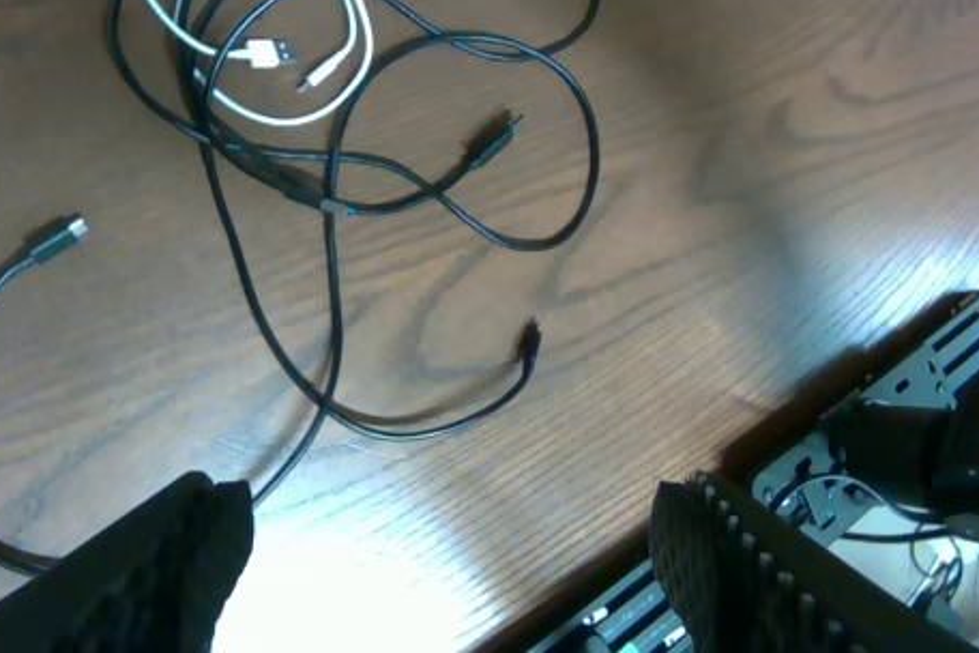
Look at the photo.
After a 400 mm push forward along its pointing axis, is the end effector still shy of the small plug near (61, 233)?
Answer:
no
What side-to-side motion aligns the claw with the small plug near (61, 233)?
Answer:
left by 0.185 m
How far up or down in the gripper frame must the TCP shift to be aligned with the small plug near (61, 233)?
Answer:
down by 0.057 m
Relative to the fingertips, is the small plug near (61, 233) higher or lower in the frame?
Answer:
higher
